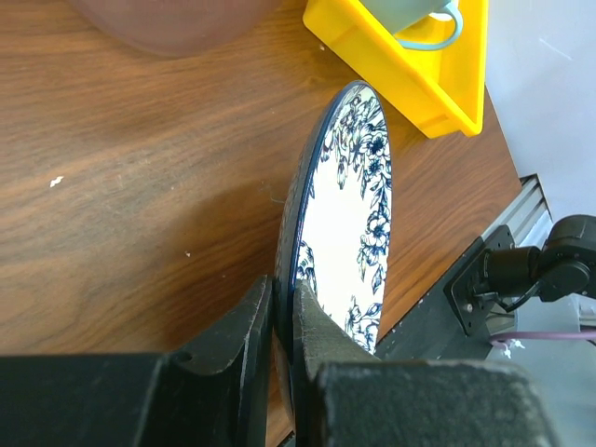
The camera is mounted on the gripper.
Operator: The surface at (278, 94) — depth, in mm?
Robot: That's 322 millimeters.
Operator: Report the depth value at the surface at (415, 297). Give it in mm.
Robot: Maybe 398 millimeters.
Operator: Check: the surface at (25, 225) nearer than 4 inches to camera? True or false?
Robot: False.
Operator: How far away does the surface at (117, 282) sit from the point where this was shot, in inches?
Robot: It's roughly 8.6 inches from the lens.
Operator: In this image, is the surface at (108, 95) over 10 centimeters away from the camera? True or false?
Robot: True.
